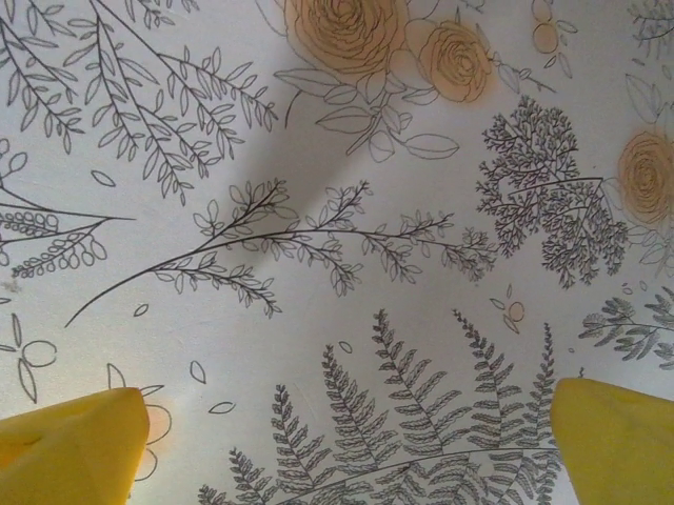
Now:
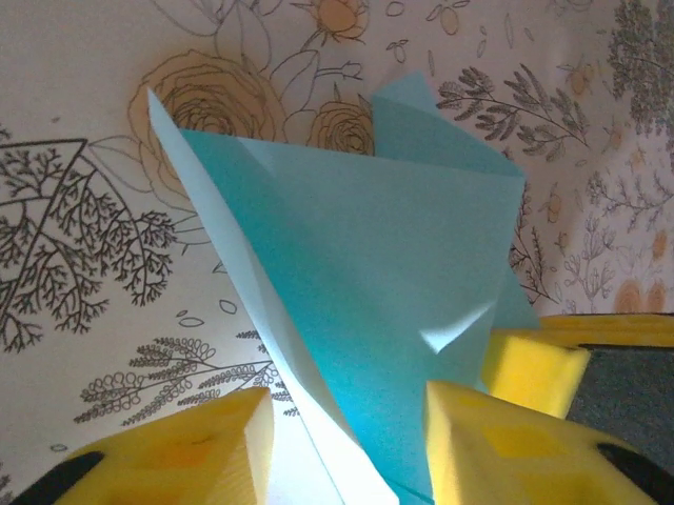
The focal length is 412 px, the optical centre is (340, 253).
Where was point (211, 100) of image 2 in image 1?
[649, 159]
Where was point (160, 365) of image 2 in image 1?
[613, 314]
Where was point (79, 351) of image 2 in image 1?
[585, 296]
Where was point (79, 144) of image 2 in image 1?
[600, 180]
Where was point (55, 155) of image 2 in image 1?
[591, 185]
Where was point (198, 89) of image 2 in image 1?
[645, 153]
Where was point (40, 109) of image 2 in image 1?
[589, 161]
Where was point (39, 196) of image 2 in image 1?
[584, 206]
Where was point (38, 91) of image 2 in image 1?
[590, 152]
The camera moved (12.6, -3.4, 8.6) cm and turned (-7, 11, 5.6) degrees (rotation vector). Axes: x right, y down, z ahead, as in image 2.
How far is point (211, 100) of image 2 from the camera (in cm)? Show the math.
Match in image 1: (649, 159)
Lens distortion: small
With the camera's turn undone = (649, 159) rotated by (7, -11, -5.6) degrees = (537, 94)
Parallax in x = 537 − 211 = 326 px
Pixels from centre = 537 − 340 = 197 px
Depth = (focal length × move right − pixels from centre × move ahead) / parallax = (412 × 12.6 − 197 × 8.6) / 326 = (5191.2 − 1694.2) / 326 = 3497 / 326 = 10.7 cm
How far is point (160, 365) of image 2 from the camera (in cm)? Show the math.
Match in image 1: (613, 314)
Lens distortion: small
With the camera's turn undone = (613, 314) rotated by (7, -11, -5.6) degrees = (511, 239)
Parallax in x = 511 − 160 = 351 px
Pixels from centre = 511 − 340 = 171 px
Depth = (focal length × move right − pixels from centre × move ahead) / parallax = (412 × 12.6 − 171 × 8.6) / 351 = (5191.2 − 1470.6) / 351 = 3720.6 / 351 = 10.6 cm
